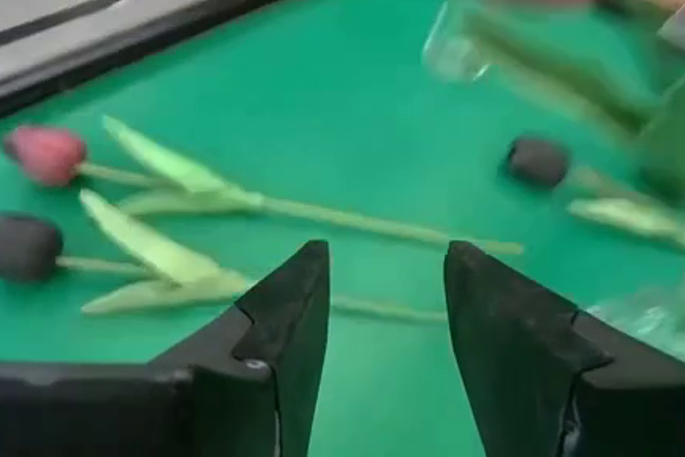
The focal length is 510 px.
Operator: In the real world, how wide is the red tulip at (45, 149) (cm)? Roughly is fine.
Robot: 4 centimetres
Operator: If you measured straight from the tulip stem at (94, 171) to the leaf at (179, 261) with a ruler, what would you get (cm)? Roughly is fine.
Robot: 10 centimetres
